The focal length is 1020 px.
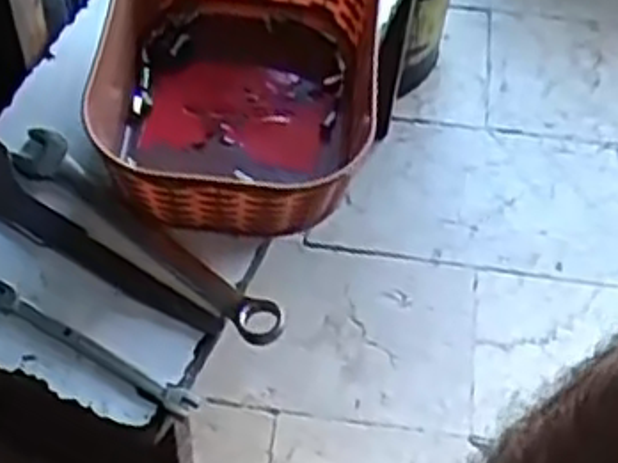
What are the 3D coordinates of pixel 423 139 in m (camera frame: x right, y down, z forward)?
(0.105, -0.085, 0.946)

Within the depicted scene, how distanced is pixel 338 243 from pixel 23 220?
0.34 metres

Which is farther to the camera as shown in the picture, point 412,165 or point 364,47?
point 412,165

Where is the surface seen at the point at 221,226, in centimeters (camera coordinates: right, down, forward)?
(-5.1, -0.3, 59.5)

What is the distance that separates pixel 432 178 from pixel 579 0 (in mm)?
266

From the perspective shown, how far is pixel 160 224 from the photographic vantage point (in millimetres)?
600

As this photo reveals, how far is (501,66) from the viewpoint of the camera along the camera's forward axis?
3.284ft

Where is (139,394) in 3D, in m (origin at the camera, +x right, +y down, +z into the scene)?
(-0.091, 0.087, 0.546)

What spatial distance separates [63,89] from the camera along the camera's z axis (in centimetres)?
64.9

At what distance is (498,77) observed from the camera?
0.99m

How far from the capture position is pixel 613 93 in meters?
0.98

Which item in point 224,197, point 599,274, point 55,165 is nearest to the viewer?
point 224,197

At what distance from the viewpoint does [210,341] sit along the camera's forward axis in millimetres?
567

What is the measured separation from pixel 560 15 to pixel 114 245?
2.024 ft

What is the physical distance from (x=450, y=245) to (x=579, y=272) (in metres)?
0.11

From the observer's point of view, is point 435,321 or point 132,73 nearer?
point 132,73

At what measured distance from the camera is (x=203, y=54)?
2.214 ft

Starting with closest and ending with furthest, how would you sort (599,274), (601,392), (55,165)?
(601,392) → (55,165) → (599,274)

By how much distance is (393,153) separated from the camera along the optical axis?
936mm

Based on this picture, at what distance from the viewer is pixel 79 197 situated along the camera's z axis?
60.8cm

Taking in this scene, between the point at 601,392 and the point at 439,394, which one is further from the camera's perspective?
the point at 439,394

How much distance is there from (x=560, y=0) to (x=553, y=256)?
296mm

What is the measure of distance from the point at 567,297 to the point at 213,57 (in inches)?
15.16
